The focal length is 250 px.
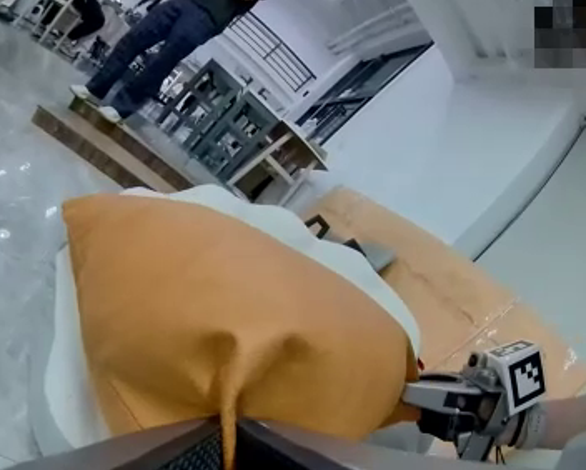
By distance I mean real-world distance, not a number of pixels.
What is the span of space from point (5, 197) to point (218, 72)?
2.06 m

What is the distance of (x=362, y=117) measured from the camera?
3.08 metres

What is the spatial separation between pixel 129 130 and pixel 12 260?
4.237 feet

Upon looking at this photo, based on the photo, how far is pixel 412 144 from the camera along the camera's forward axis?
2.07m

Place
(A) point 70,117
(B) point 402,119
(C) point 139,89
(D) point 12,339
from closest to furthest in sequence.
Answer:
(D) point 12,339 < (A) point 70,117 < (C) point 139,89 < (B) point 402,119

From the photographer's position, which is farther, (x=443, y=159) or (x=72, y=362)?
(x=443, y=159)

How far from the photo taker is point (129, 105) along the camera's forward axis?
51.01 inches

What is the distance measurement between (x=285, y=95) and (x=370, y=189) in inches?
220.24

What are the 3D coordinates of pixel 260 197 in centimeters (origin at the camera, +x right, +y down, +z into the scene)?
(-36.9, -44.6, 300.5)

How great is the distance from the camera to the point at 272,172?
119.14 inches

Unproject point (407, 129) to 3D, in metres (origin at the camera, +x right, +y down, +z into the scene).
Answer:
(1.027, -0.954, 2.271)

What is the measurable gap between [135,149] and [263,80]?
19.402ft

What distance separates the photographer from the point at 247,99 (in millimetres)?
2156

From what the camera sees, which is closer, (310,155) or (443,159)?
(443,159)

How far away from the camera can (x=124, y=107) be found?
1282mm

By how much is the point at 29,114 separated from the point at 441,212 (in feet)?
7.63

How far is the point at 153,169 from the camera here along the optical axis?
4.797ft

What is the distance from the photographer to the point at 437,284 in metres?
1.12

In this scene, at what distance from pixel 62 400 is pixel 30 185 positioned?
0.84 metres

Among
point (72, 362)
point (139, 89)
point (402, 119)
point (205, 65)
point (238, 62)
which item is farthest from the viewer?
point (238, 62)

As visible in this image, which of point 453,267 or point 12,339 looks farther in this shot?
point 453,267

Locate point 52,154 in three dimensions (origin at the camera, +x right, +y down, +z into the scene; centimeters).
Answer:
(-102.7, -43.8, 82.0)

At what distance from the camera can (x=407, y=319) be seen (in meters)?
0.65
